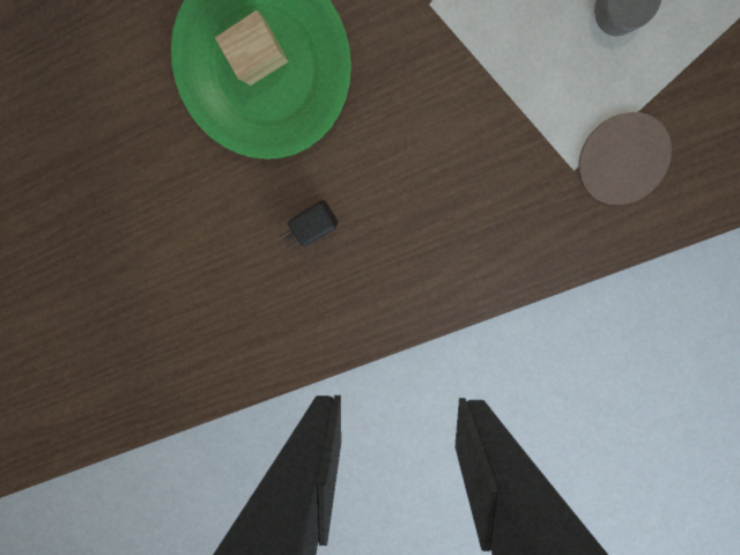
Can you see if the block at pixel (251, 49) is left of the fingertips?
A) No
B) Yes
B)
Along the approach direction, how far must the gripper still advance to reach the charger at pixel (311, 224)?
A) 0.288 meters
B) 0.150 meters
A)
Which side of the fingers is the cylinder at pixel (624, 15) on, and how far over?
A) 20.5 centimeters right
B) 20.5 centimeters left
A)
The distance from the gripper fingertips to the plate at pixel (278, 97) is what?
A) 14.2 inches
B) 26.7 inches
A)
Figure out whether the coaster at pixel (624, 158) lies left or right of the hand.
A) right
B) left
A)
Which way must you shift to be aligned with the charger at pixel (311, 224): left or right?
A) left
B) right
A)
